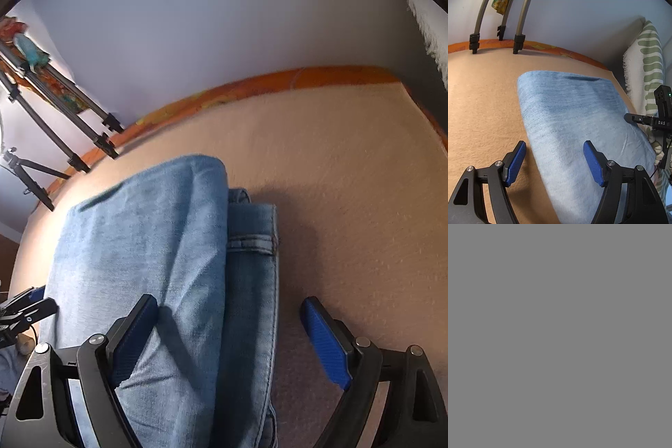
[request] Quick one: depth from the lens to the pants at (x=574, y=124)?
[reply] The camera is separated from the pants at (x=574, y=124) by 133 millimetres.
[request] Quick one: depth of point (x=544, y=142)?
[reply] The camera is separated from point (x=544, y=142) by 109 millimetres.
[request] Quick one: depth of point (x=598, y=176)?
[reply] The camera is separated from point (x=598, y=176) by 64 millimetres.
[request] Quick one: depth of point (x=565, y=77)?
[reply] The camera is separated from point (x=565, y=77) by 179 millimetres.
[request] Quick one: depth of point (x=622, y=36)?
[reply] The camera is separated from point (x=622, y=36) by 379 millimetres.
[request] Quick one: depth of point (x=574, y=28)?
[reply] The camera is separated from point (x=574, y=28) by 321 millimetres.
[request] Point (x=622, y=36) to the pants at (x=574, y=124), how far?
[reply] The vector from point (x=622, y=36) to the pants at (x=574, y=124) has a length of 580 millimetres.
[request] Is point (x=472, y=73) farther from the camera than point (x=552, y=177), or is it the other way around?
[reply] Of the pair point (x=472, y=73) and point (x=552, y=177), the one farther out is point (x=472, y=73).
